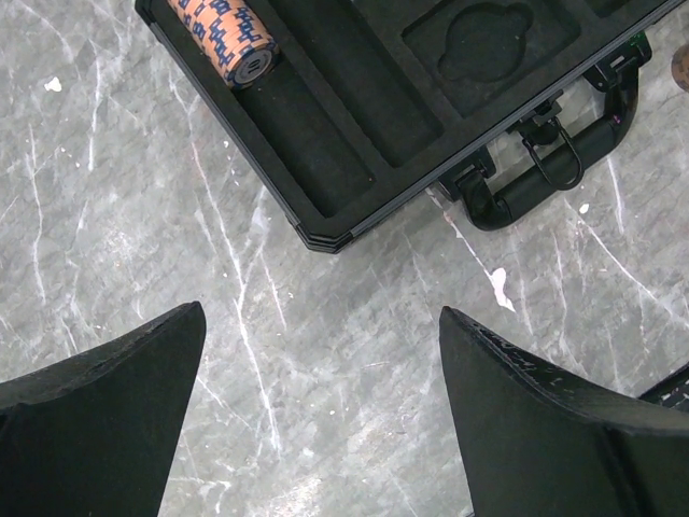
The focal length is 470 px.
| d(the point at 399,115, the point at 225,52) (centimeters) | 11.4 |
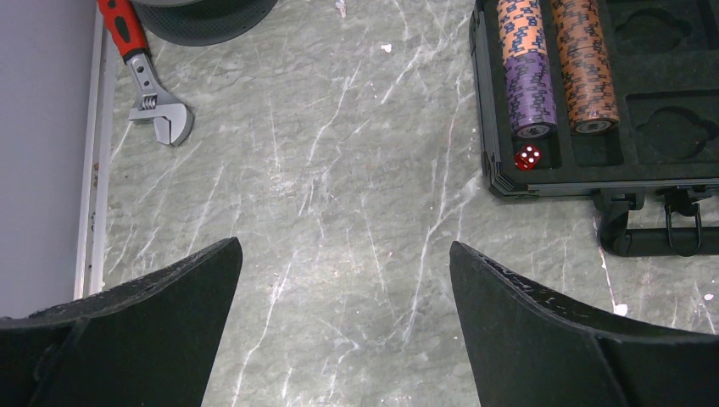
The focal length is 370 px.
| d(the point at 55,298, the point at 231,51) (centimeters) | 33.5 |
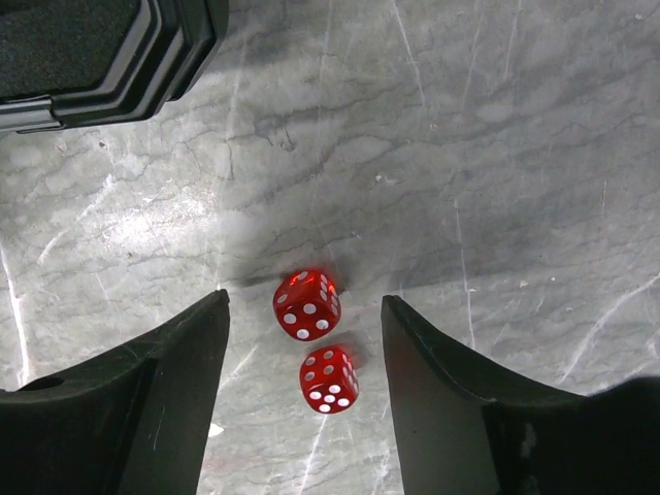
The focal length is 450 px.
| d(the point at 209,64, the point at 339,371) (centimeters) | 11.0 |
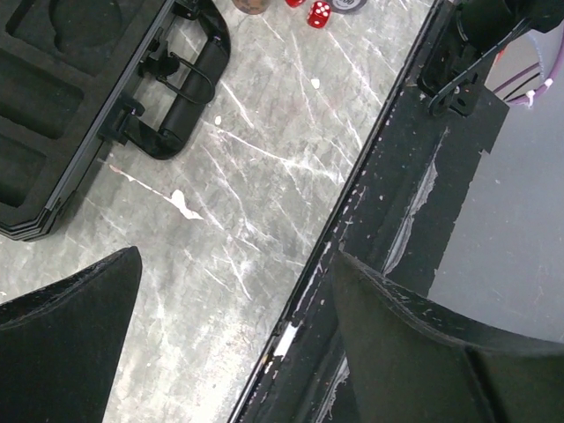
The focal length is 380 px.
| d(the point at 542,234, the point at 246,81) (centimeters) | 36.7 |
